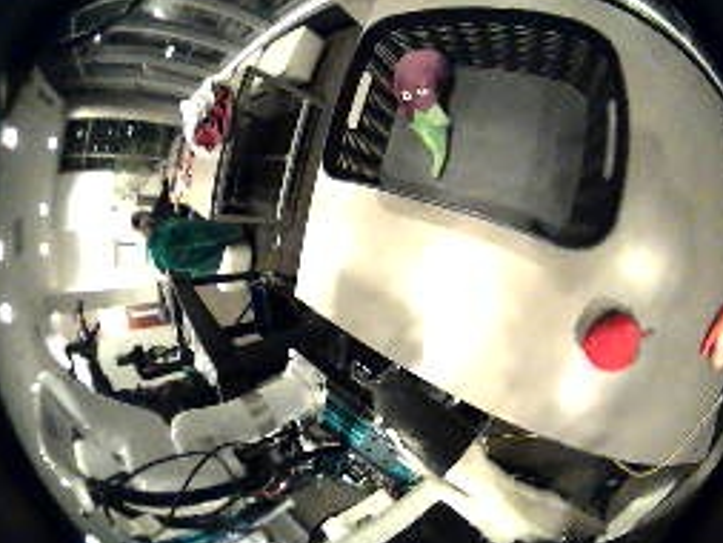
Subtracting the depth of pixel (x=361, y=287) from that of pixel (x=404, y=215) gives -7 cm.
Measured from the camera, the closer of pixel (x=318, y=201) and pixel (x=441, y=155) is pixel (x=441, y=155).
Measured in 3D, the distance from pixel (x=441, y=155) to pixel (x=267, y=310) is 132 cm.
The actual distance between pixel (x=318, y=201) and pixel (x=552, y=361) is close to 56 cm.
